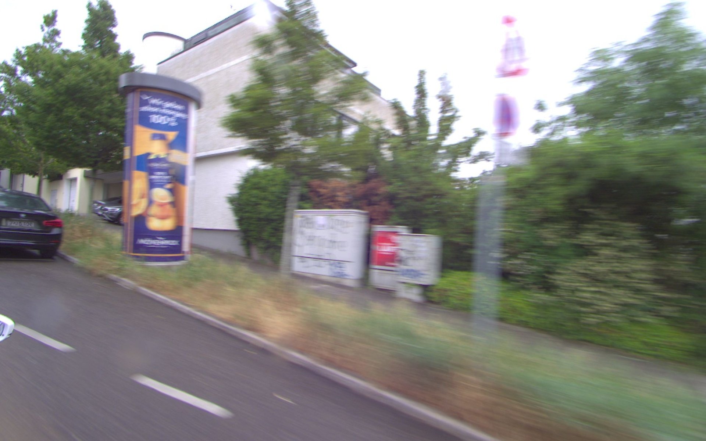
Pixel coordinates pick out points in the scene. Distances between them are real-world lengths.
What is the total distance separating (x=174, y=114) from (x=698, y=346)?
10076mm

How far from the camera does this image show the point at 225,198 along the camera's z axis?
491 inches

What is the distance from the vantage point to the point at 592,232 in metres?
6.25

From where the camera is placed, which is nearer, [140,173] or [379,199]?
[140,173]

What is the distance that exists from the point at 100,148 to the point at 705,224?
1564 centimetres

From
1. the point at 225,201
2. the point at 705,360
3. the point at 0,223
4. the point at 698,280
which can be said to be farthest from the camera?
the point at 225,201

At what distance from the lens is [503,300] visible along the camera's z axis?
22.7 feet

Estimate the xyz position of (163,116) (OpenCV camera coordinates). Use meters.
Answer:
(-4.02, -2.31, 7.63)

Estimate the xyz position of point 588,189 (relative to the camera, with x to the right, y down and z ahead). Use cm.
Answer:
(410, -69, 634)

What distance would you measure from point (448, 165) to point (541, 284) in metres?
4.43

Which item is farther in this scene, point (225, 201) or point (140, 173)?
point (225, 201)

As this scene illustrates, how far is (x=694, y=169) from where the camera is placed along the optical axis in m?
5.28

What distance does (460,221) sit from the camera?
336 inches

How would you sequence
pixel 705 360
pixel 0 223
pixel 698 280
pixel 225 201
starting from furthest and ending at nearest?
pixel 225 201, pixel 0 223, pixel 698 280, pixel 705 360

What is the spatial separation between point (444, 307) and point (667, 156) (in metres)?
4.26

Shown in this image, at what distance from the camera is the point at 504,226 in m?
7.12

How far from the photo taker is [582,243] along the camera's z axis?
6311 millimetres

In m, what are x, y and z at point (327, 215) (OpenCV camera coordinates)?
(-0.67, -0.35, 9.08)

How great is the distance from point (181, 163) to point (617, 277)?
8620 millimetres

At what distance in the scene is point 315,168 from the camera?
5244mm

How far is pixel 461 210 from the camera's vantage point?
7.77 metres

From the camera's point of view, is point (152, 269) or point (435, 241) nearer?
point (152, 269)

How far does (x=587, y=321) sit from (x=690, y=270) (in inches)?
68.5
